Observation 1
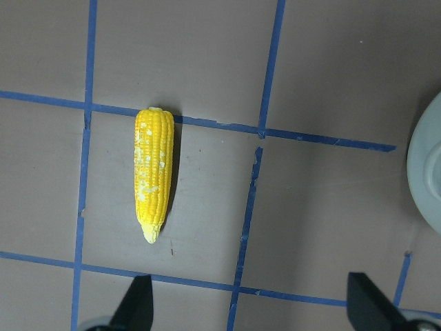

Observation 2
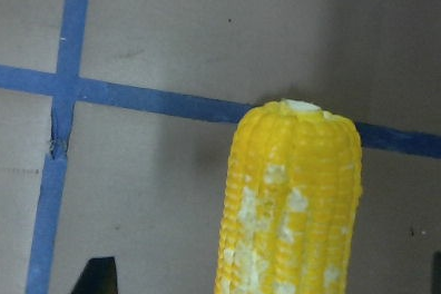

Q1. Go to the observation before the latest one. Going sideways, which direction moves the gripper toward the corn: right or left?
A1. left

